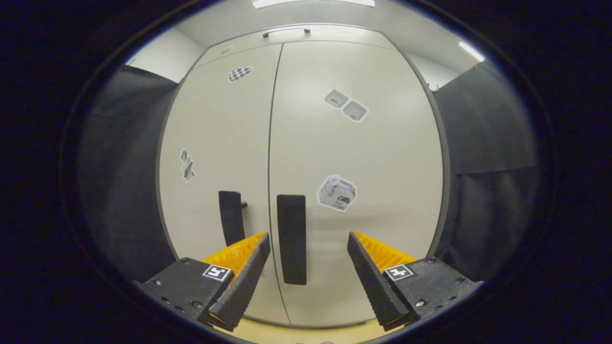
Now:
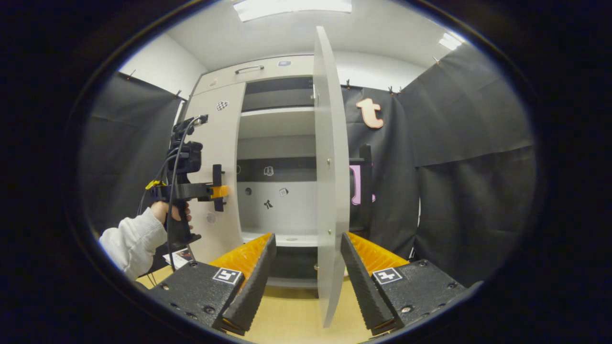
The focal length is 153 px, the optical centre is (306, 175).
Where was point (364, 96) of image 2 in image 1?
hidden
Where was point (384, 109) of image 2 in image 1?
hidden
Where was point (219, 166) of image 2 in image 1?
[236, 195]
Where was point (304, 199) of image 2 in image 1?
hidden
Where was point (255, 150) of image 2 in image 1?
hidden
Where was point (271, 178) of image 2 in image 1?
hidden
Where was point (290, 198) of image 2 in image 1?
hidden
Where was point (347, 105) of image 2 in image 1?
hidden
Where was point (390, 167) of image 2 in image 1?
hidden
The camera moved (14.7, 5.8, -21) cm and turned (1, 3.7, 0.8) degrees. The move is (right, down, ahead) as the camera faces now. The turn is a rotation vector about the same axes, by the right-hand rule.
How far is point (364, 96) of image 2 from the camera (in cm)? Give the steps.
Same point in image 1: hidden, so can't triangulate
Depth ≈ 98.5 cm
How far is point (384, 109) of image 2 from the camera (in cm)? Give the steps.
Same point in image 1: hidden, so can't triangulate
Depth ≈ 96.6 cm
